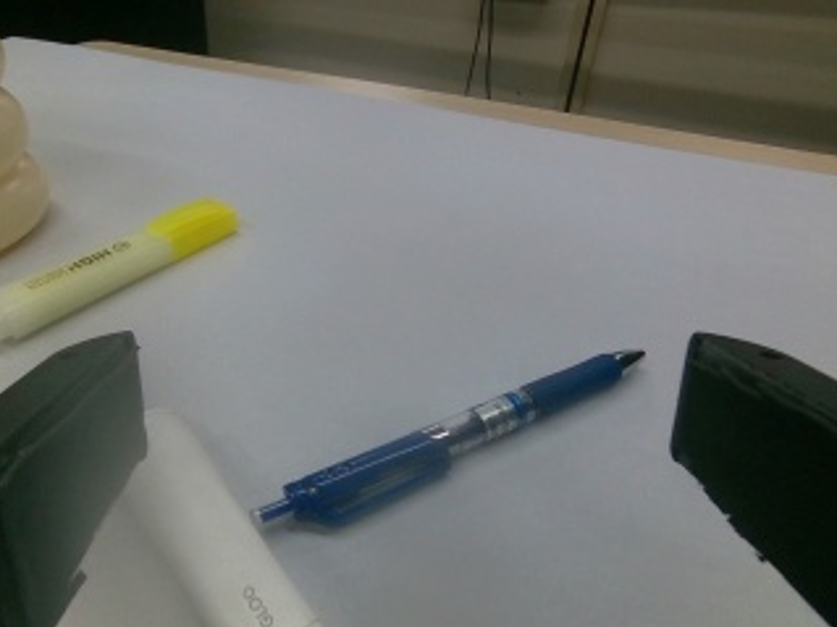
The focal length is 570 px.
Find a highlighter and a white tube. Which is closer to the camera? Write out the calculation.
Highlighter: pixel (43, 297), depth ≈ 22.5 cm
White tube: pixel (240, 586), depth ≈ 13.7 cm
Comparison: 13.7 < 22.5
Answer: white tube
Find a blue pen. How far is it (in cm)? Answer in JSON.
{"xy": [334, 494], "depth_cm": 16.1}
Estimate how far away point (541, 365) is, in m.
0.212
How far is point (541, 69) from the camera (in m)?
1.403
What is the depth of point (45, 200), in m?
0.290
